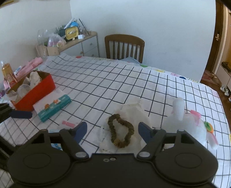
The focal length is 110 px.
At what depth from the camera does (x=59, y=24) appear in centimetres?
88.0

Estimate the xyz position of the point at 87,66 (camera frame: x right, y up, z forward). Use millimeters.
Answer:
(-123, 152, 486)

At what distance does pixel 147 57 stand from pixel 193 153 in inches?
45.93

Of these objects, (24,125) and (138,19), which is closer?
(24,125)

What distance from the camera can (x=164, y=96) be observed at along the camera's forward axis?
318mm

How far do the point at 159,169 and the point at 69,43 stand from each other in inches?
41.46

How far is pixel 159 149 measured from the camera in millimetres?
63

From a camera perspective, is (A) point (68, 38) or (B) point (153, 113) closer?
(B) point (153, 113)

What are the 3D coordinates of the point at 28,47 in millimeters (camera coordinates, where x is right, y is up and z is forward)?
(-768, 463, 661)

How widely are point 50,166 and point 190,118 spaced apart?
20.2cm

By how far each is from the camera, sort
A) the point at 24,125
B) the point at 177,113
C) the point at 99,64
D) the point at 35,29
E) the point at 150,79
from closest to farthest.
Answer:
the point at 177,113
the point at 24,125
the point at 150,79
the point at 99,64
the point at 35,29

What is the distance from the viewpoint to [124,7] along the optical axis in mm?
771

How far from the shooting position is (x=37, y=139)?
0.067 meters

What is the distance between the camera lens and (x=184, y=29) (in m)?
0.691

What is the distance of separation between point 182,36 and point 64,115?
1.136 meters

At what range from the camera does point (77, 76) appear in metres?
0.427

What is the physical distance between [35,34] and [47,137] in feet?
3.634

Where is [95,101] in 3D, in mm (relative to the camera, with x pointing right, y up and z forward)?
(-54, -9, 317)

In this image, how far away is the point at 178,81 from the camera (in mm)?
373

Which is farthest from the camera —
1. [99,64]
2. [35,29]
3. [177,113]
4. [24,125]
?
[35,29]

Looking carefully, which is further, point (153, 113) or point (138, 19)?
point (138, 19)

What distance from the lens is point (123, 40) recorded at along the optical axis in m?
0.954

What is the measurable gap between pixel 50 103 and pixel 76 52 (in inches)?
28.96
